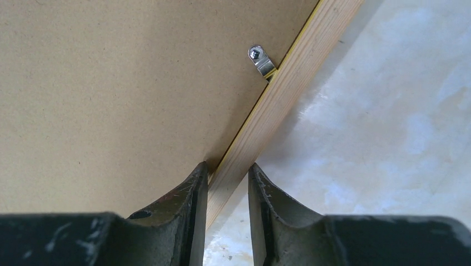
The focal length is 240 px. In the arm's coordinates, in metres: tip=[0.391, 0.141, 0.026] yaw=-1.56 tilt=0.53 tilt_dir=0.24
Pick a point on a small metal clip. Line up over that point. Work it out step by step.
Small metal clip: pixel (267, 69)
Going straight down, the gripper lands at: (229, 167)
Offset right in the image ≈ 0.021 m
Offset up in the image ≈ 0.060 m
Image right, in the arm's axes = (cos(yaw), sin(yaw)) = (cos(-1.56), sin(-1.56)) = (0.011, -1.000)
Image up, in the arm's axes = (-sin(yaw), cos(yaw)) = (1.000, 0.011)
Move = offset right · image right + offset up · image up = 0.021 · (0.011, -1.000) + 0.060 · (1.000, 0.011) = (0.060, -0.020) m
Target = tip + move = (0.391, 0.141) + (0.060, -0.020) = (0.451, 0.121) m
Distance to move = √(0.060² + (-0.020)²) = 0.063 m
Lined up before moving (within 0.02 m)? 0.063 ≥ 0.02, so no
